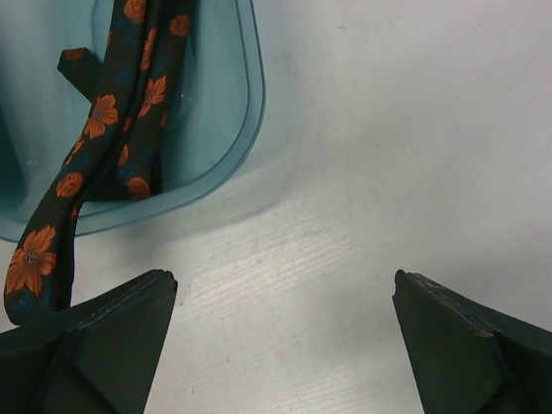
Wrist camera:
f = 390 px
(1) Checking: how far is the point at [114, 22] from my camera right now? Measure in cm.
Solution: About 32.2 cm from the camera.
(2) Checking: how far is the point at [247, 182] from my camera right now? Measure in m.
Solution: Looks like 0.322 m.
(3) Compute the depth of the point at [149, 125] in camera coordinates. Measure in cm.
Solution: Roughly 31.1 cm.
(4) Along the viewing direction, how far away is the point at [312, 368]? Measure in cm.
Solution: Estimated at 28.8 cm.
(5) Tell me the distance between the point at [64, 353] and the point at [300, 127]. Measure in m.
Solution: Somewhere around 0.267 m.
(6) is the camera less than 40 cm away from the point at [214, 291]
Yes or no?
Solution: Yes.
